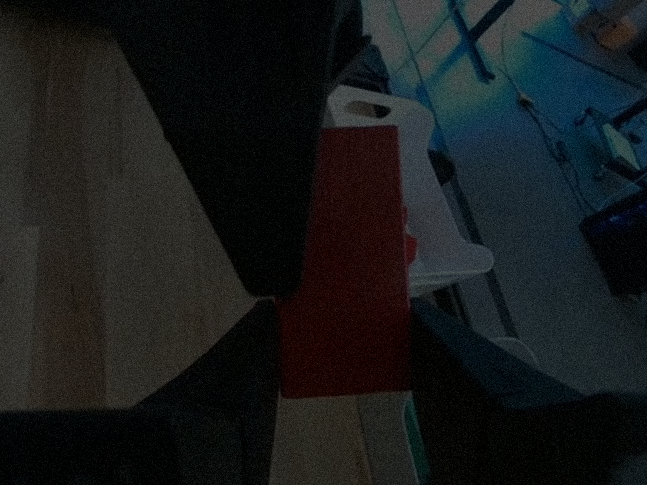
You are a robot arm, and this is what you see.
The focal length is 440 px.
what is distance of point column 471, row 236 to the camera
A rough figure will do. About 2.1 metres
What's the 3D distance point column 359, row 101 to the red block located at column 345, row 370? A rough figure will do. About 0.4 metres
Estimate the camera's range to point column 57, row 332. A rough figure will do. About 0.3 metres
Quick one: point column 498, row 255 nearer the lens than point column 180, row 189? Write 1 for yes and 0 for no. 0
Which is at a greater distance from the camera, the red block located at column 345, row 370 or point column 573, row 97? Point column 573, row 97
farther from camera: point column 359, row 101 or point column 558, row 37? Point column 558, row 37
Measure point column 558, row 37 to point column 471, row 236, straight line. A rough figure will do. About 2.8 metres
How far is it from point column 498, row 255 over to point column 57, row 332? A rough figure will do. About 2.2 metres
